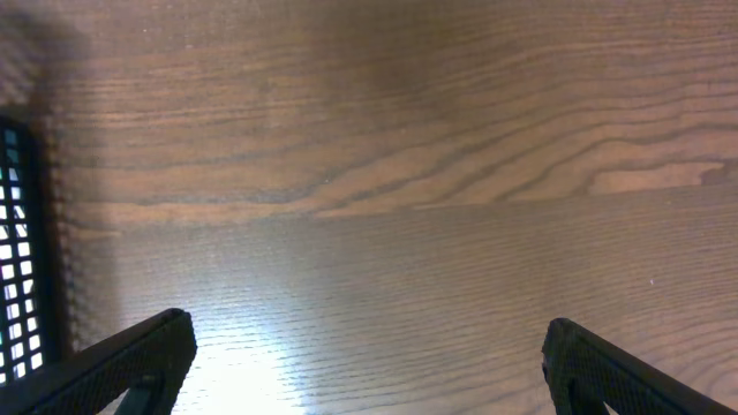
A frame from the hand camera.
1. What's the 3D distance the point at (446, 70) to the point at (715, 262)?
About 0.278 metres, straight-line.
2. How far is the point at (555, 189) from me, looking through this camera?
About 0.300 metres from the camera.
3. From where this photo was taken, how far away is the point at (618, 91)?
It's about 0.305 metres away.
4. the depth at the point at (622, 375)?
Depth: 0.068 metres.
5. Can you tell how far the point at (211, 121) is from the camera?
That's 0.277 metres.
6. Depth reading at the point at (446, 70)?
I'd say 0.292 metres.
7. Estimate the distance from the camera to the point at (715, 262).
The point at (715, 262) sits about 0.312 metres away.
